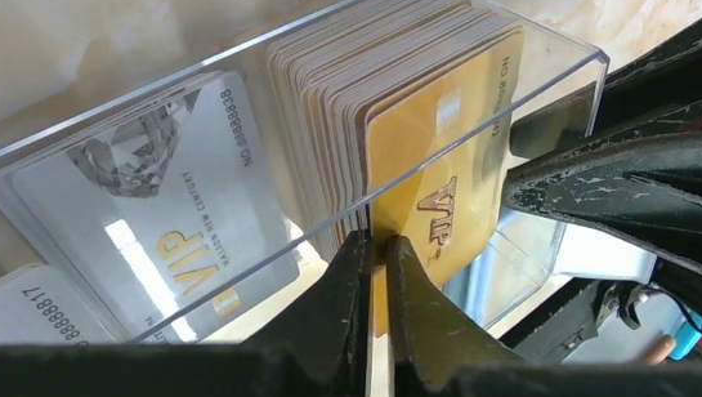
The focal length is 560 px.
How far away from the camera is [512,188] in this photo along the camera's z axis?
0.160 metres

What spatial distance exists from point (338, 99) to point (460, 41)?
34 mm

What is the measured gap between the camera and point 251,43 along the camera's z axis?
141 mm

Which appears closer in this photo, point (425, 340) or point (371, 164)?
point (425, 340)

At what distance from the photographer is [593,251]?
327mm

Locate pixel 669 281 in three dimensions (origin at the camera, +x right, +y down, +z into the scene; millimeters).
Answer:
(295, 77, 502)

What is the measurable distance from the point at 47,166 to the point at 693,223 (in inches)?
6.37

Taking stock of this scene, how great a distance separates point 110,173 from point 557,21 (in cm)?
17.3

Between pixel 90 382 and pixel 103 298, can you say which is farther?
pixel 103 298

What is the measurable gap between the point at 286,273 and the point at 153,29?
92 mm

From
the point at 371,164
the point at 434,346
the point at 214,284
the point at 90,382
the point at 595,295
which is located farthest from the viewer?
the point at 595,295

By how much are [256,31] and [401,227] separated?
6.2 centimetres

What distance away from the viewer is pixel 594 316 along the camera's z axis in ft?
1.667

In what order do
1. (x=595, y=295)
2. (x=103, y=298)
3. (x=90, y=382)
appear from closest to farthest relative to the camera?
(x=90, y=382) < (x=103, y=298) < (x=595, y=295)

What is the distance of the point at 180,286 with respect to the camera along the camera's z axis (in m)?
0.162

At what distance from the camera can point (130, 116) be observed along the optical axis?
4.99 inches

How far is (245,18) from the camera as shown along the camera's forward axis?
0.446 feet

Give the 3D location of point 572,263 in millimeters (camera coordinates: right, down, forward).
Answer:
(136, 40, 335)

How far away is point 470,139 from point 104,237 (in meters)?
0.093

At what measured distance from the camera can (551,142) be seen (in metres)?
0.152

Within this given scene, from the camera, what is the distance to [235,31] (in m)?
0.136

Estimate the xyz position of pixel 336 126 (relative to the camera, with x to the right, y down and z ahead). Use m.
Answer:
(-0.003, -0.016, 0.125)
